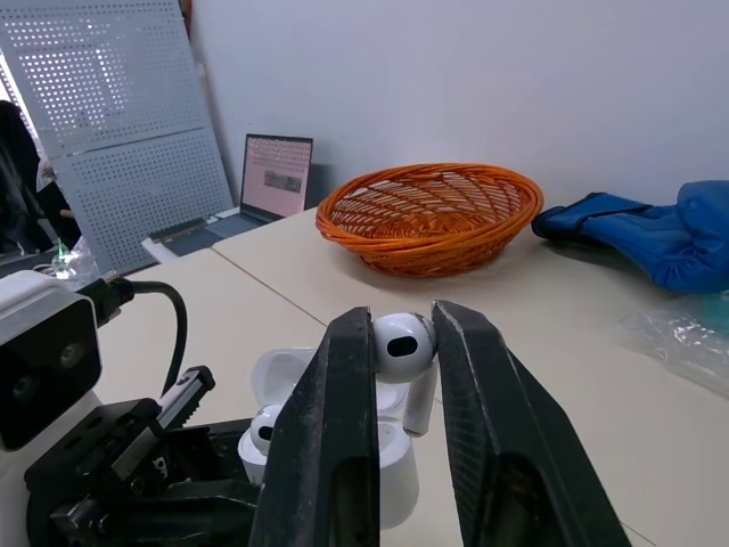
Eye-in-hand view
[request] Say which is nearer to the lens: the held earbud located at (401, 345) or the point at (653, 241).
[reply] The held earbud located at (401, 345)
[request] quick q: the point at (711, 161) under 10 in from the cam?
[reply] No
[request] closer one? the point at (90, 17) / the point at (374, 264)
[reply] The point at (374, 264)
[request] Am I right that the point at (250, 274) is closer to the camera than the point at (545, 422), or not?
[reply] No
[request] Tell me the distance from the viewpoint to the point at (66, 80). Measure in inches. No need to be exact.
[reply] 48 in
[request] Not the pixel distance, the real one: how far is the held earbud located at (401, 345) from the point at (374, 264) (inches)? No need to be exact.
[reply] 19 in
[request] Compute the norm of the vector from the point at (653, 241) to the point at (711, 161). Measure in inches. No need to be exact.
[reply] 6 in
